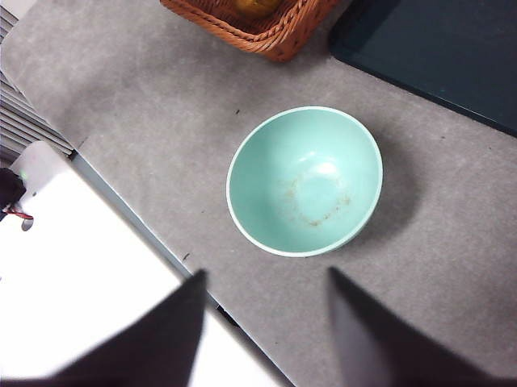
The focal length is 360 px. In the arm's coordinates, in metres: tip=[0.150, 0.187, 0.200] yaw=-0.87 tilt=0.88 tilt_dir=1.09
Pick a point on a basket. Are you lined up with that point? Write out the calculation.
Basket: at (279, 39)
Spot straight below the gripper: (361, 323)
Offset right in the image ≈ -0.036 m
Offset up in the image ≈ 0.228 m
Image right, in the arm's axes = (cos(yaw), sin(yaw)) = (cos(-0.87), sin(-0.87)) = (0.645, -0.764)
Image up, in the arm's axes = (-sin(yaw), cos(yaw)) = (0.764, 0.645)
Move = offset right · image right + offset up · image up = -0.036 · (0.645, -0.764) + 0.228 · (0.764, 0.645) = (0.151, 0.175) m
Goal = tip + move = (0.150, 0.187) + (0.151, 0.175) = (0.301, 0.362) m
Length of the move = √(0.151² + 0.175²) = 0.231 m
Lined up (within 0.02 m)? 0.231 ≥ 0.02, so no
